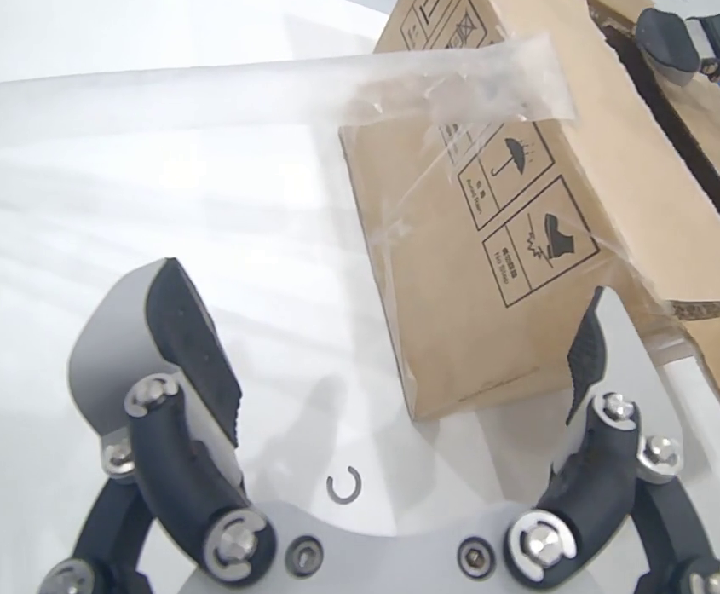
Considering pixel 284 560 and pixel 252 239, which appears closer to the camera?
pixel 284 560

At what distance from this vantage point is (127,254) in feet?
0.736

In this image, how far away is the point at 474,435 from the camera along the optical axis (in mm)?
260

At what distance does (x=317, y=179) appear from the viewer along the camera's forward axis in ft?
0.973

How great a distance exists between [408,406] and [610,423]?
17.5 cm

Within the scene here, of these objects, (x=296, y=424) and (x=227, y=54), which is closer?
(x=296, y=424)

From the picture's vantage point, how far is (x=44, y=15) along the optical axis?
0.868ft

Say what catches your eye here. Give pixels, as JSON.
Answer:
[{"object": "small metal C-ring", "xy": [344, 483]}]

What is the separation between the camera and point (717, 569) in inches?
2.37

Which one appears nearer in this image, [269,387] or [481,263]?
[481,263]

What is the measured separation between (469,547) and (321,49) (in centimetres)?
40.9

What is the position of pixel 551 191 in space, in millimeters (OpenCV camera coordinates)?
(72, -39, 145)

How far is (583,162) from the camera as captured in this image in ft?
0.440

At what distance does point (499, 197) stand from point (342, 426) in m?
0.147

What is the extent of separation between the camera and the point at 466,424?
261mm

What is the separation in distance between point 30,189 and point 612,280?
0.280m

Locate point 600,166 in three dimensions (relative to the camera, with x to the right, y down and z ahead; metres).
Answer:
(0.087, -0.047, 0.138)

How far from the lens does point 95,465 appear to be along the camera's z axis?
0.599 feet
